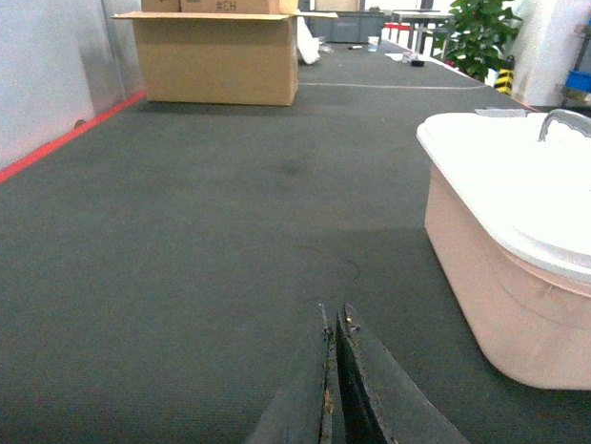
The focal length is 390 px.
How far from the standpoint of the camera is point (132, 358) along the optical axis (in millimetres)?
368

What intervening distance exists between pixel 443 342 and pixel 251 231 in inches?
11.82

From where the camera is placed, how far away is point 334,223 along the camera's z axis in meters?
0.582

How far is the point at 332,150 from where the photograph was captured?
0.865m

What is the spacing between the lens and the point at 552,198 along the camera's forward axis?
296mm

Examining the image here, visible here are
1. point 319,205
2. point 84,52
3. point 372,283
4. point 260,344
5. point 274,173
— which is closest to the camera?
point 260,344

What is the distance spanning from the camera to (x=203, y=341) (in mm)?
384

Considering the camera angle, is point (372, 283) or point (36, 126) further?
point (36, 126)

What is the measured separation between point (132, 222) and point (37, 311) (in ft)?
0.642

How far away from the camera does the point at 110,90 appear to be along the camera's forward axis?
1.204m

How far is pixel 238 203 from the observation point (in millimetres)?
641

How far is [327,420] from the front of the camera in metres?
0.064

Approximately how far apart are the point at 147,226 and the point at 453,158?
0.429 meters

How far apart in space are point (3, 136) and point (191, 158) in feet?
1.248

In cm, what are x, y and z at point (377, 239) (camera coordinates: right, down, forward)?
(11.6, 2.4, 54.2)

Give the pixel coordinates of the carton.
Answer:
(218, 58)

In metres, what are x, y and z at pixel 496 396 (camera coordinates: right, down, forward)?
(0.175, 0.153, 0.328)

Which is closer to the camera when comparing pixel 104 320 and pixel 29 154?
pixel 104 320
